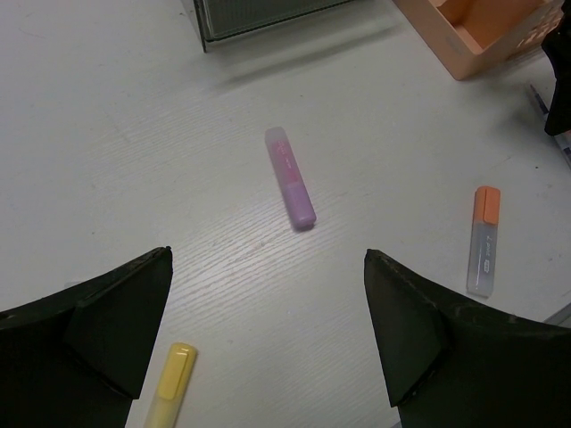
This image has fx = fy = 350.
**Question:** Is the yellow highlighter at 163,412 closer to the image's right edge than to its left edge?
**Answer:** no

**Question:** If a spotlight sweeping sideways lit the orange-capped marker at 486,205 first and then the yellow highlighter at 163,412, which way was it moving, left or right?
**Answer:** left

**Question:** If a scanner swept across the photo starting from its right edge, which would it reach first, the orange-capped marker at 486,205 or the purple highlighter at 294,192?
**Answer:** the orange-capped marker

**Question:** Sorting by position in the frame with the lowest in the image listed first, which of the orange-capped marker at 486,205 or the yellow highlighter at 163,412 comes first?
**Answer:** the yellow highlighter

